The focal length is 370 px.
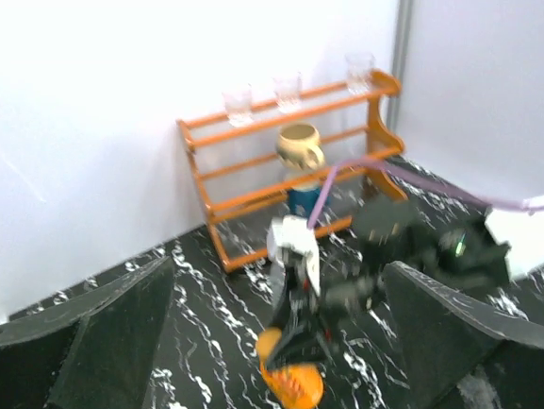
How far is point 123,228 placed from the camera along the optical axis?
85.7 centimetres

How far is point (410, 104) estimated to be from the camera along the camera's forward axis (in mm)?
1096

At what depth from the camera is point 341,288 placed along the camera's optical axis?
15.66 inches

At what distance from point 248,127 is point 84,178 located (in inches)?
13.57

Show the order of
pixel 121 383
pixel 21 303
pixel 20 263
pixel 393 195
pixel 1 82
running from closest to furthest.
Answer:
pixel 121 383
pixel 1 82
pixel 20 263
pixel 21 303
pixel 393 195

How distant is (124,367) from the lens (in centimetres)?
11.0

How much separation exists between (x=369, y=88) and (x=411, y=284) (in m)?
0.799

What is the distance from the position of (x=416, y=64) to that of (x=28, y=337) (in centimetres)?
112.8

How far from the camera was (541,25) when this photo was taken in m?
0.733

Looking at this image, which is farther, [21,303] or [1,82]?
[21,303]

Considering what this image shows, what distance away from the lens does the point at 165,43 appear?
2.294 feet

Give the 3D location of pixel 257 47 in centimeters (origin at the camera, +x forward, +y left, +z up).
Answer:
(80.6, 3.0, 33.9)

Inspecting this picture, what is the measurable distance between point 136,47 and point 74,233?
41.0 centimetres

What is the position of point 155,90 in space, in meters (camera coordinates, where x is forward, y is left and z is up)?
(0.733, 0.229, 0.224)

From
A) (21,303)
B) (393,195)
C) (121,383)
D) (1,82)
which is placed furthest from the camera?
(393,195)

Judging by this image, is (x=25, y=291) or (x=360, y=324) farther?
(x=25, y=291)

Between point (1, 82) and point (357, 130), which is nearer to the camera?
point (1, 82)

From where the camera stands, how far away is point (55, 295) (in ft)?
2.769

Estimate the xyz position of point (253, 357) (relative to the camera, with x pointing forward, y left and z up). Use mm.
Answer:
(679, 35, -286)

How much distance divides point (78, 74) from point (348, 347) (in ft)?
2.252

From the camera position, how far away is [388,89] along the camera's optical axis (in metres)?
0.828

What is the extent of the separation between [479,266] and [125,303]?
0.354 metres

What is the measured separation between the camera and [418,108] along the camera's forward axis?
1.077m
